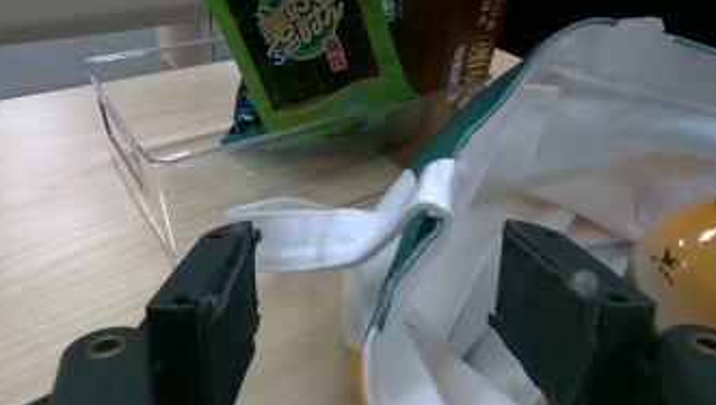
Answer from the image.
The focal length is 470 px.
From the camera's viewpoint, the farther of the white cloth bag at (578, 124) and pixel (671, 237) is the white cloth bag at (578, 124).
